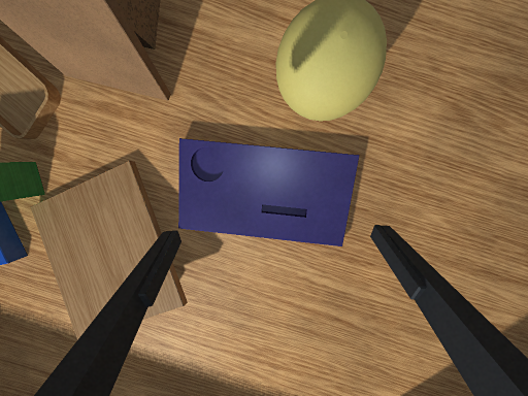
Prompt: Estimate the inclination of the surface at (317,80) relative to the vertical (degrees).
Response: 53

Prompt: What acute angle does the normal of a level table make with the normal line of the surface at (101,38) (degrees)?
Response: 66

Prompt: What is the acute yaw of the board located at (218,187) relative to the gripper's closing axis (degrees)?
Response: 7

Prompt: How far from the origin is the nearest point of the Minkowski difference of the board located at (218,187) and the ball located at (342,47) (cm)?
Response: 3

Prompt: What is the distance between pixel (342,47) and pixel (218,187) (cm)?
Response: 14

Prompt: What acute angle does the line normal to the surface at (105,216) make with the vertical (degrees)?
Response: 11

